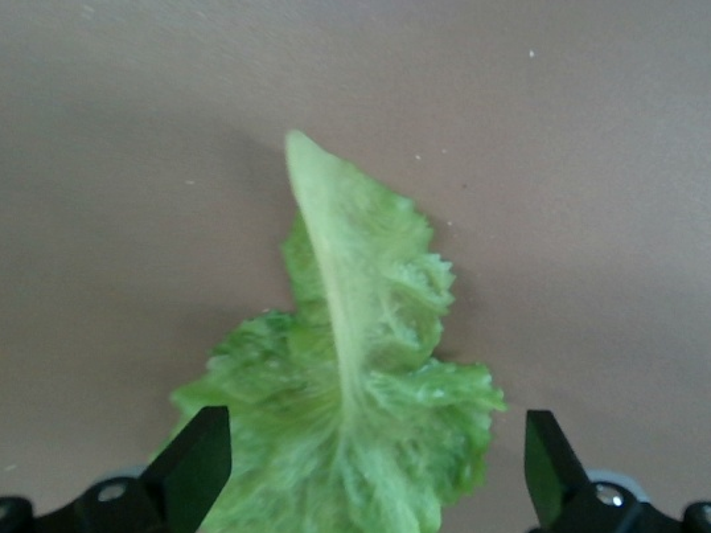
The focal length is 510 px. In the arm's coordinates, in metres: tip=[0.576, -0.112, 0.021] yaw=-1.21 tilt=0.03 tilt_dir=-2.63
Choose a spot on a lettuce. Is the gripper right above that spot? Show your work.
Lettuce: at (361, 431)
Spot straight below the gripper: (383, 412)
Offset right in the picture: about -0.008 m
Offset up in the picture: about -0.006 m
Picture right, in the arm's axes = (cos(yaw), sin(yaw)) = (cos(-1.21), sin(-1.21)) = (0.353, -0.936)
Picture up, in the arm's axes = (-sin(yaw), cos(yaw)) = (0.936, 0.353)
Move = offset right * picture right + offset up * picture up = -0.008 * (0.353, -0.936) + (-0.006) * (0.936, 0.353) = (-0.008, 0.005) m
Goal = tip + move = (0.576, -0.112) + (-0.008, 0.005) = (0.568, -0.107) m
Distance to move = sqrt((-0.008)^2 + 0.005^2) = 0.009 m
Lined up (within 0.02 m)? 0.009 < 0.02, so yes
